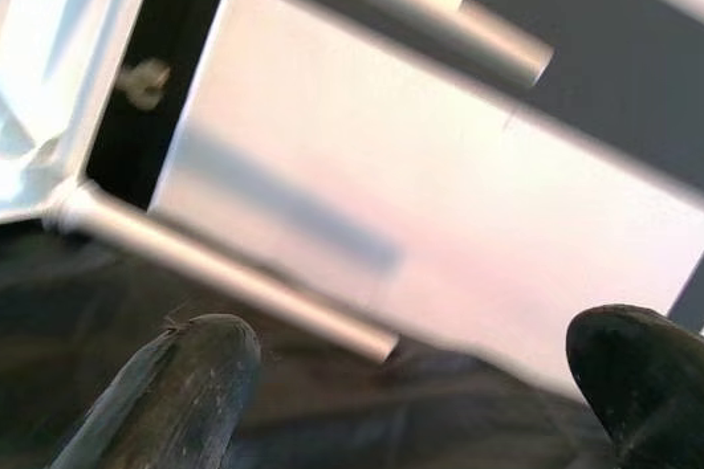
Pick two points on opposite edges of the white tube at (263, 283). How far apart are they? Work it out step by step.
Real size ≈ 34.0 cm
Edge pixels: (52, 197), (397, 338)
Size in pixels = sqrt((397 - 52)^2 + (338 - 197)^2) = 373 px
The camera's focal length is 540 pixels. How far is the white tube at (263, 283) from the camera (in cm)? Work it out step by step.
Depth = focal length * real size / size in pixels = 540 * 34.0 / 373 = 49.2 cm
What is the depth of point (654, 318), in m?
0.082
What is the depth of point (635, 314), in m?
0.085
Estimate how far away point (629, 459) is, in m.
0.082
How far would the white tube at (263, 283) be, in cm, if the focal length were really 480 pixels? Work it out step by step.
Depth = focal length * real size / size in pixels = 480 * 34.0 / 373 = 43.8 cm
